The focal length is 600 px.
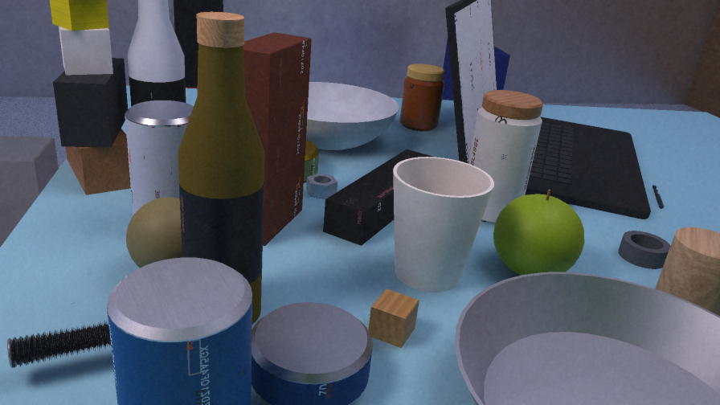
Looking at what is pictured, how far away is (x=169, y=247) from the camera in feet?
1.572

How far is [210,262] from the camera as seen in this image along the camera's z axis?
343mm

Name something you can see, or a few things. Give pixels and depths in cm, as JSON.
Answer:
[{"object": "block", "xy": [91, 107], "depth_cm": 60.6}, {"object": "jar", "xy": [422, 97], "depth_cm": 91.4}, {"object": "cylinder", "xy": [693, 267], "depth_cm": 50.5}]

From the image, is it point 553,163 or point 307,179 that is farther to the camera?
point 553,163

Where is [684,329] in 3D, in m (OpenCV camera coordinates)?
(0.256, 0.100, 0.470)

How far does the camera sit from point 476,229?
1.699 ft

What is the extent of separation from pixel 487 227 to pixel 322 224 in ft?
0.602

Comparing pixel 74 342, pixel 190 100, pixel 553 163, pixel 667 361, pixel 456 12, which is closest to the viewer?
pixel 74 342

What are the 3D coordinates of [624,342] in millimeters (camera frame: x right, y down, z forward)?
(216, 114, 486)

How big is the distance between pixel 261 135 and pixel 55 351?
0.240 metres

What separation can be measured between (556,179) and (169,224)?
508 millimetres

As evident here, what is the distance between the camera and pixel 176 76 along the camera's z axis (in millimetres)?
657

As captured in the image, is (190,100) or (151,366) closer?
(151,366)

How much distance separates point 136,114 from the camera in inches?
20.66

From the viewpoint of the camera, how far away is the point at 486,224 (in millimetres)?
667

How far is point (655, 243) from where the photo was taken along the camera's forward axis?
2.073 ft

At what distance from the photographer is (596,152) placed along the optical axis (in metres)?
0.892

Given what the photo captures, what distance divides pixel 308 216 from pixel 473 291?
0.201m
